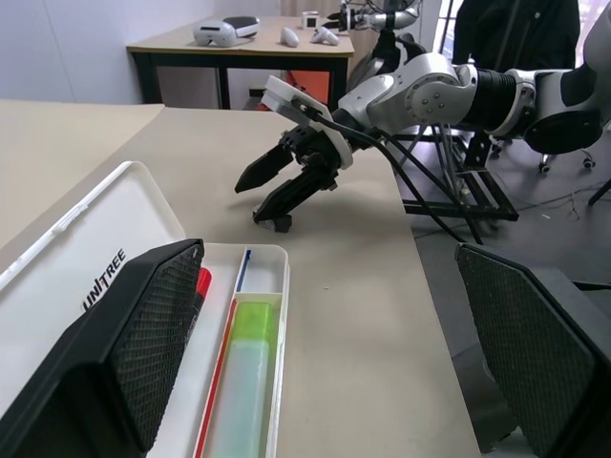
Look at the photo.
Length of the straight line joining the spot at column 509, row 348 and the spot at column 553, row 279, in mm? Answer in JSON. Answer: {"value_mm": 17}
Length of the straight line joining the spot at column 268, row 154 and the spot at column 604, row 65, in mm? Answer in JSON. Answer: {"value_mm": 293}
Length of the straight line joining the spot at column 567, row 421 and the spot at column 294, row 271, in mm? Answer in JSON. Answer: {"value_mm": 259}
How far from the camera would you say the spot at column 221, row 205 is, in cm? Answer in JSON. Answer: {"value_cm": 39.5}
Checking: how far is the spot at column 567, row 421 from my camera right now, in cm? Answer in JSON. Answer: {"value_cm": 6.2}
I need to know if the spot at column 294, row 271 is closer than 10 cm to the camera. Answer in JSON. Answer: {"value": false}
